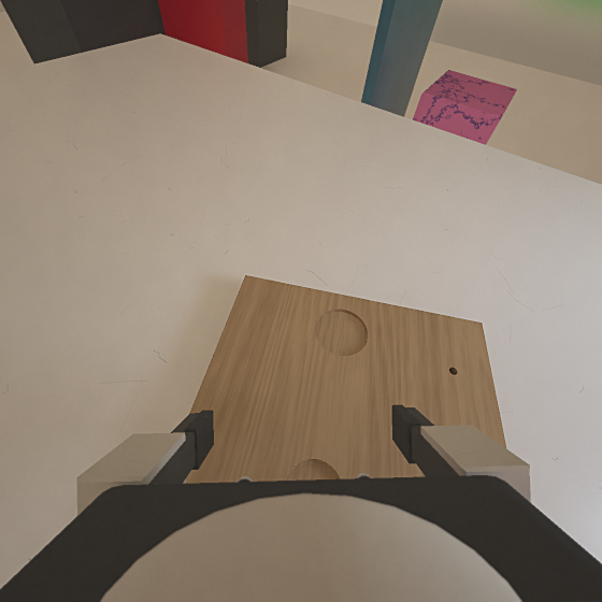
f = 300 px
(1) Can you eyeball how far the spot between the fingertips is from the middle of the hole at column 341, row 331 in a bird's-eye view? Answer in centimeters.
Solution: approx. 8.6 cm
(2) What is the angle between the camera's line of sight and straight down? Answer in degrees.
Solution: approx. 36 degrees
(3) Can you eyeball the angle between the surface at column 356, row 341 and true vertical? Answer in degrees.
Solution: approx. 90 degrees
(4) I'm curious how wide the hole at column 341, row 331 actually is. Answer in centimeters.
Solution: approx. 4.2 cm
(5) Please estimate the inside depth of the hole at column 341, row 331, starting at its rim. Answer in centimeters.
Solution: approx. 0.4 cm
